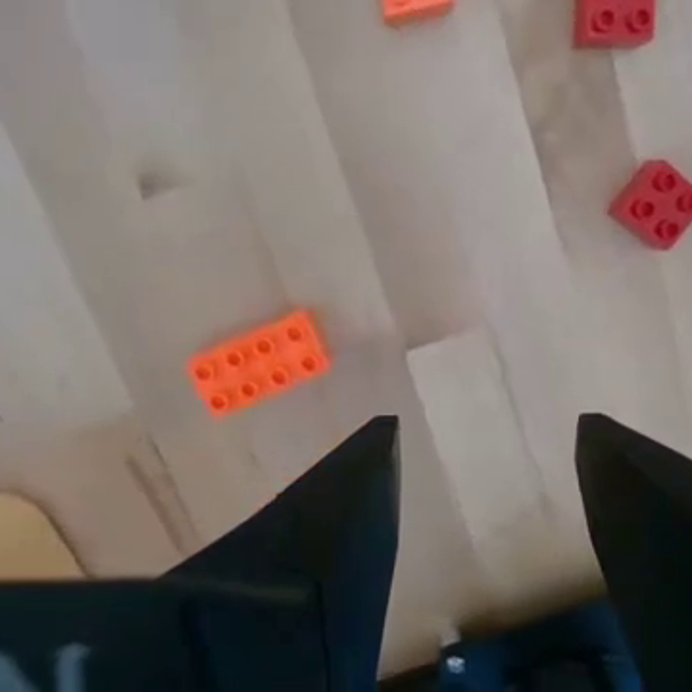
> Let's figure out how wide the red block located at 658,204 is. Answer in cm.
3 centimetres
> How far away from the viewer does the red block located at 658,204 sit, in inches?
12 inches
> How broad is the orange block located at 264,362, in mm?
32 millimetres
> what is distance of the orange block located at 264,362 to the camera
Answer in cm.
30 centimetres
